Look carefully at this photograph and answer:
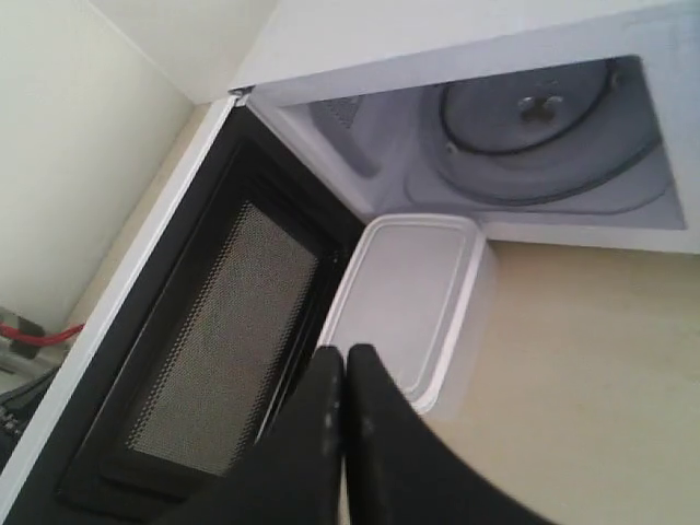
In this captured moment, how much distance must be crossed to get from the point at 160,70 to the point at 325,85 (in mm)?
835

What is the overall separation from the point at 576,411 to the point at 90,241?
0.896 meters

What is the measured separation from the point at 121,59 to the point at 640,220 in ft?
3.217

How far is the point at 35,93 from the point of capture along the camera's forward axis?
0.940 m

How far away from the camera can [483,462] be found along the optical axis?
435mm

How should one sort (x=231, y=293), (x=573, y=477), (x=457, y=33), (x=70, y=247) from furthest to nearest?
1. (x=70, y=247)
2. (x=231, y=293)
3. (x=573, y=477)
4. (x=457, y=33)

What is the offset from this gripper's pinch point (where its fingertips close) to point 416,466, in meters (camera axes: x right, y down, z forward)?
(0.010, -0.002, -0.048)

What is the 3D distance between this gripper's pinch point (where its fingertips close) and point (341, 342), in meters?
0.397

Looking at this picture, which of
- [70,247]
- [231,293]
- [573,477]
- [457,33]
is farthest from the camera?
[70,247]

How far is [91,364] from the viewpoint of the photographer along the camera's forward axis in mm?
361

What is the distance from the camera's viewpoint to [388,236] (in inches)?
21.80

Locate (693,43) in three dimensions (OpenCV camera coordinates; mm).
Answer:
(159, -90, 249)

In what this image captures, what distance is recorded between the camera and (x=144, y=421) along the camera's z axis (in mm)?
403

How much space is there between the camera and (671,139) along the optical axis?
0.311m

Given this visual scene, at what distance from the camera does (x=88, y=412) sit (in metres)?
0.363

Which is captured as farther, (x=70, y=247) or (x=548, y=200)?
(x=70, y=247)

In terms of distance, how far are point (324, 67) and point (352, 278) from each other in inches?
9.02

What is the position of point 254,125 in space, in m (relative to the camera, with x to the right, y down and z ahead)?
(-0.079, -0.097, 0.455)

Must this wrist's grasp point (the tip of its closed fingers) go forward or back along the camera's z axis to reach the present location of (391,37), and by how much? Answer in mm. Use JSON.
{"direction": "forward", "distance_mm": 241}

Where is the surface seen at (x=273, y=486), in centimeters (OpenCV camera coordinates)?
(-0.9, 3.0, 6.7)

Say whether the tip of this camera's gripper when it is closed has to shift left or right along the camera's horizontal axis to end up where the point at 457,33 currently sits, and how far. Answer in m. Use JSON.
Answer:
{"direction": "right", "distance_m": 0.065}

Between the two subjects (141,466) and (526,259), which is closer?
(141,466)

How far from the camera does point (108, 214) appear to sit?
3.416 ft

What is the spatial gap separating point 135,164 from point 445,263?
0.801m

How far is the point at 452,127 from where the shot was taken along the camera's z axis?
0.594 meters

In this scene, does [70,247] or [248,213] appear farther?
[70,247]

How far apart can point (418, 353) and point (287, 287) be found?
0.142 meters
